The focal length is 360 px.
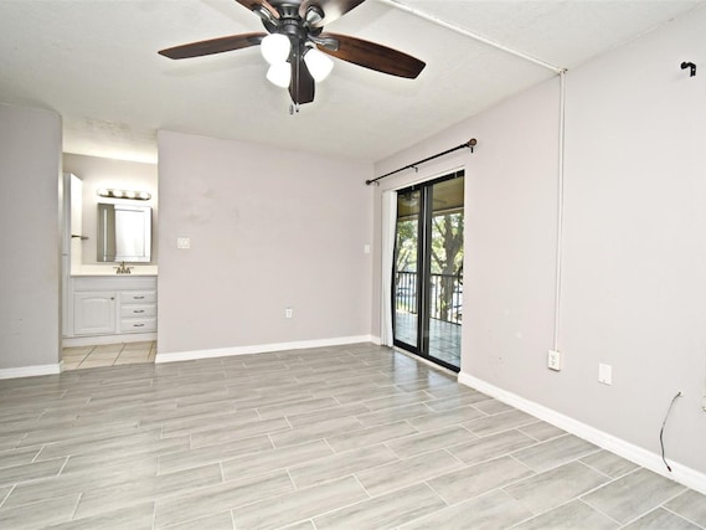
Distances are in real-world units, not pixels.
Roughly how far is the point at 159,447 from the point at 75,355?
283cm

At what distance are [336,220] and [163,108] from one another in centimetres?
229

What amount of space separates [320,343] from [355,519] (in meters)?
3.13

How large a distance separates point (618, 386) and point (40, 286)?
4818mm

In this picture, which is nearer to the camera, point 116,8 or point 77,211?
point 116,8

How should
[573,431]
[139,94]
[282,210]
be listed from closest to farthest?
[573,431] → [139,94] → [282,210]

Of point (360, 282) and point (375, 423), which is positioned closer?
point (375, 423)

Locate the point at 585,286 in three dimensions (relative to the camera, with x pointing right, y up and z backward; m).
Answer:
(1.54, -0.14, -2.32)

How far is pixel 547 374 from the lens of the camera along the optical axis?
2.55m

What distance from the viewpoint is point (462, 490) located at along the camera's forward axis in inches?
69.1

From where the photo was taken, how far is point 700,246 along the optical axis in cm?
177

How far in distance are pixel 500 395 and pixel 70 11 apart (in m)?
3.83

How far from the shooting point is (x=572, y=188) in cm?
239

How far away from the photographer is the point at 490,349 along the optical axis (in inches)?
120

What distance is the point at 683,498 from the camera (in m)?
1.71

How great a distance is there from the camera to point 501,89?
2.74m

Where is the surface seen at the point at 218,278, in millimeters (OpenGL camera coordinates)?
(-1554, -158, -4170)

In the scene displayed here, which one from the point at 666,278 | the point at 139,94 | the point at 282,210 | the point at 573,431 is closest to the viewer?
the point at 666,278

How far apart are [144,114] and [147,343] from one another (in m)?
2.94

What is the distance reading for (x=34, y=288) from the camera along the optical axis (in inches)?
135

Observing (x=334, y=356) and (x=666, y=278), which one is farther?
(x=334, y=356)

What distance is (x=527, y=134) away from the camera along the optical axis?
2718 millimetres

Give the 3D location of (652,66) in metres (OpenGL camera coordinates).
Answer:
(1.70, 1.13, -1.98)
